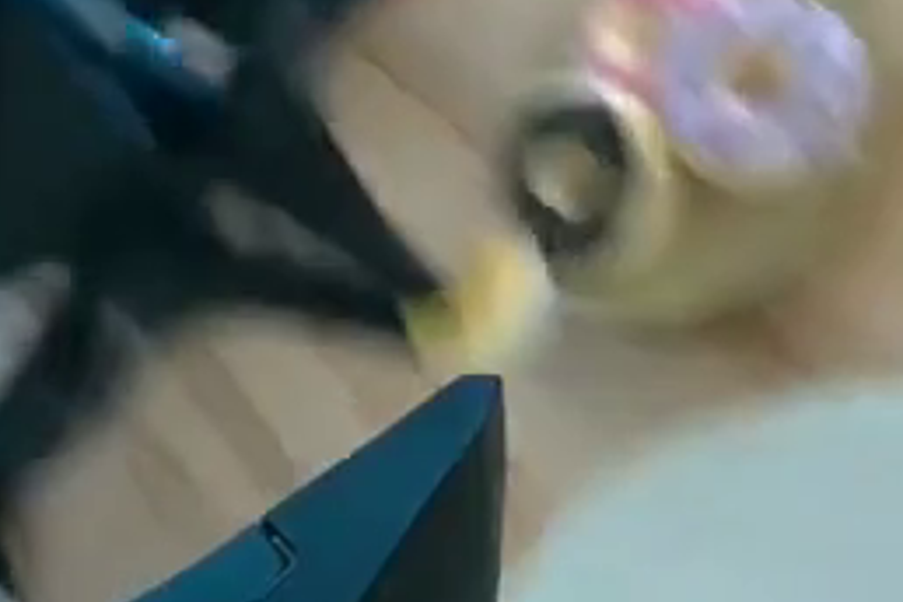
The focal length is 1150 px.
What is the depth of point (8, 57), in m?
0.234
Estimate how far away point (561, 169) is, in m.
0.481
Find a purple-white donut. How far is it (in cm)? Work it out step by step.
Location: (764, 131)
Endpoints: (656, 80), (869, 80)
Span in the image = 869 - 656 = 213 px
Physical span: about 8.4 cm
Distance from the camera = focal length * physical span / span in the image = 1150 * 8.4 / 213 = 45.4 cm
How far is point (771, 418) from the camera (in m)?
0.424
